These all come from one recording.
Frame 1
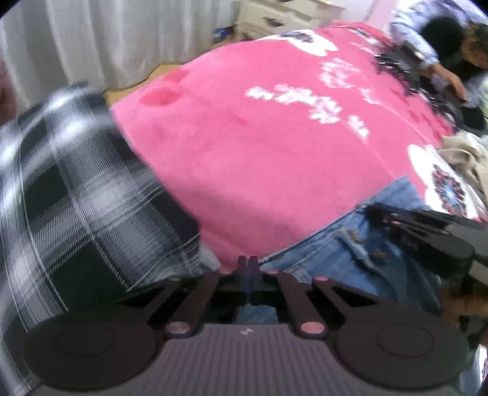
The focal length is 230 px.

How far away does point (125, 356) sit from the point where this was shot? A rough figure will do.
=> Around 0.04m.
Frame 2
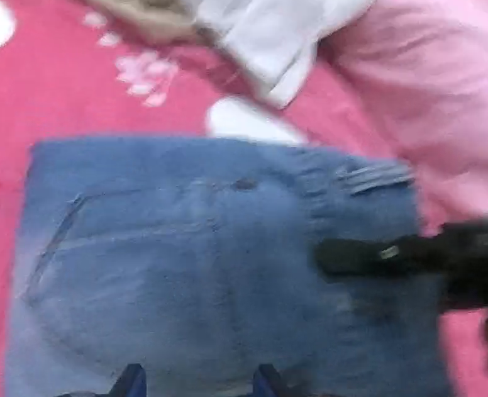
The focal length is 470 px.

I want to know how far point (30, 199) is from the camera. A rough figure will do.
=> Around 0.22m.
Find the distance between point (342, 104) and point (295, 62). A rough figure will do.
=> Around 0.09m.
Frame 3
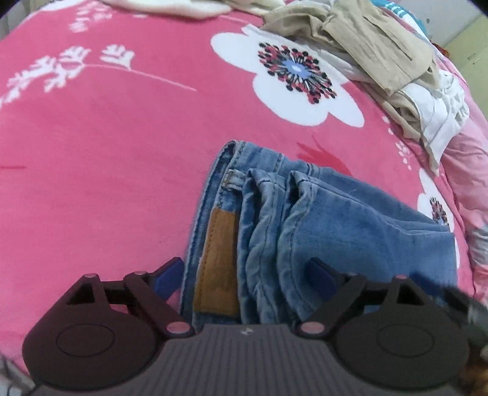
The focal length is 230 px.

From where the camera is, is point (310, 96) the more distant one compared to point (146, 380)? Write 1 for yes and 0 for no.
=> 1
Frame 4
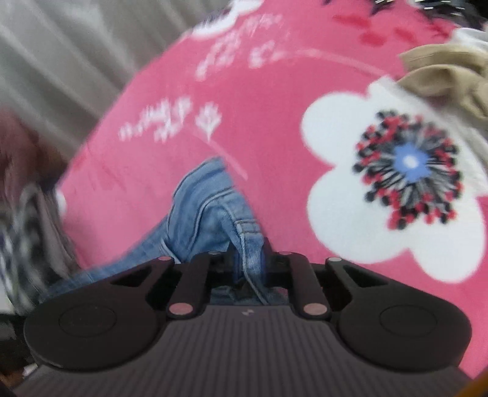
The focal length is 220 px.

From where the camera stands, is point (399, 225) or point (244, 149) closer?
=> Point (399, 225).
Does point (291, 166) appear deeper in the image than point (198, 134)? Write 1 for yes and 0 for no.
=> 0
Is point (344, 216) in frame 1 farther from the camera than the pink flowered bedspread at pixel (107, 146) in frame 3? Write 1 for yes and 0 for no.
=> 1
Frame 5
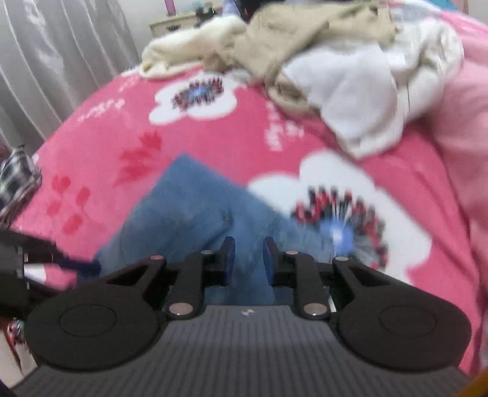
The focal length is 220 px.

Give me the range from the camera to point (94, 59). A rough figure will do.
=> Around 1.11m.
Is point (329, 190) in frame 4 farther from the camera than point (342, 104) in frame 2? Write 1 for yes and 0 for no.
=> 0
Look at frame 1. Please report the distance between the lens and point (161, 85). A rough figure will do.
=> Around 0.26m.
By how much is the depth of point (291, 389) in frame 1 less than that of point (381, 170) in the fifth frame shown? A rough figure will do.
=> 0.21m.
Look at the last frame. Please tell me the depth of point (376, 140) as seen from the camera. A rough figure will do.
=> Around 0.25m.
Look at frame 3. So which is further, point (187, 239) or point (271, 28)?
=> Point (271, 28).
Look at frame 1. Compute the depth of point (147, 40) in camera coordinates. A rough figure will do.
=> Around 0.81m.
